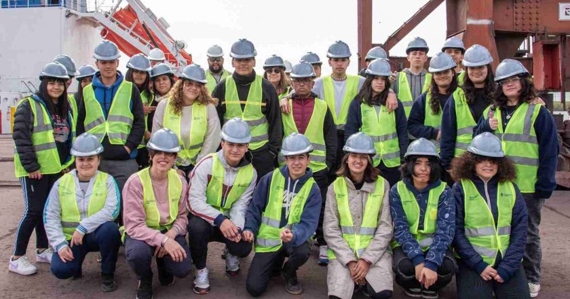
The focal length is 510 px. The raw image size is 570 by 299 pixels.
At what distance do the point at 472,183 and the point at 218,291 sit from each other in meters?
2.29

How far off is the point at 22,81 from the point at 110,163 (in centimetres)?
2047

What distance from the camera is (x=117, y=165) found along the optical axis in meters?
5.00

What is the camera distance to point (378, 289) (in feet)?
13.2

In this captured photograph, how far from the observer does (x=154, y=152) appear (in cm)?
433

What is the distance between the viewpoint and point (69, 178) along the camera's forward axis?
14.7ft

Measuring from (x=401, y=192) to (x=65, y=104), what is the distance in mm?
3333

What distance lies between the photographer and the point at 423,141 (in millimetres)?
4285

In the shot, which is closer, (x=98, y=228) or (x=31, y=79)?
(x=98, y=228)

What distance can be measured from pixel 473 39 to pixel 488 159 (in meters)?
4.46

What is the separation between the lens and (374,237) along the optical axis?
4.25 metres

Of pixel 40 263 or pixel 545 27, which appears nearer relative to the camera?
pixel 40 263

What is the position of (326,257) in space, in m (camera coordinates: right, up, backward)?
(0.41, -1.07, -5.07)

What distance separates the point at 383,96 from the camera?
509 cm

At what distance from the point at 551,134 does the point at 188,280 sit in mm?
3320

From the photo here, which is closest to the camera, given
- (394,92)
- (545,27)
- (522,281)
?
(522,281)

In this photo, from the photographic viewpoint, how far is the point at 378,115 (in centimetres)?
505

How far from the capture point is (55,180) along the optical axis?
485 centimetres

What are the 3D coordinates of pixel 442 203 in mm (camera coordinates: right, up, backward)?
(1279, -439, -4164)

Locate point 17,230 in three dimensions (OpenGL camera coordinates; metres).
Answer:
(-2.45, -0.74, -4.69)

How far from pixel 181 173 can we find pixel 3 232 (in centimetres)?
287

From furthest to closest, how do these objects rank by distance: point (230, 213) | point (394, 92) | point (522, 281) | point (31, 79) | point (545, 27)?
point (31, 79), point (545, 27), point (394, 92), point (230, 213), point (522, 281)

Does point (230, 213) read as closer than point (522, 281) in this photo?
No
